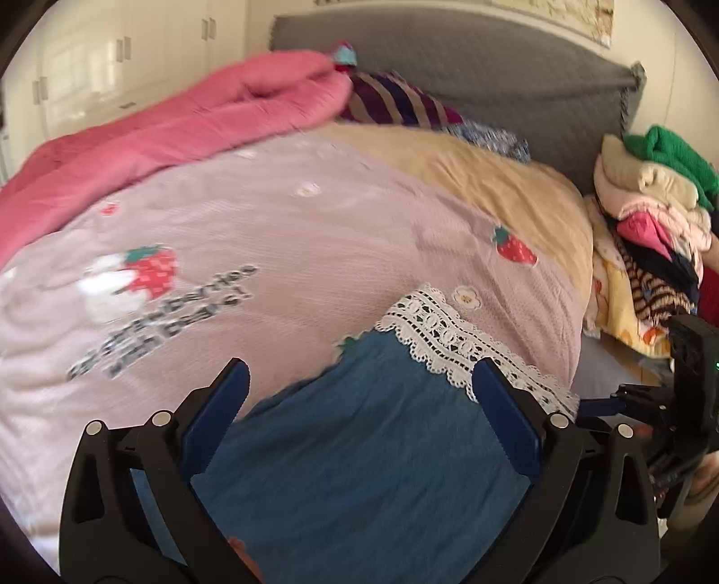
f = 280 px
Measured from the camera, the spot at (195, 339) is 8.4 in away.
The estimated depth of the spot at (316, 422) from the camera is 6.5 in.
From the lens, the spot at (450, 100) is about 36.3 in away.
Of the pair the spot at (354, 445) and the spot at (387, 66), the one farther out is the spot at (387, 66).
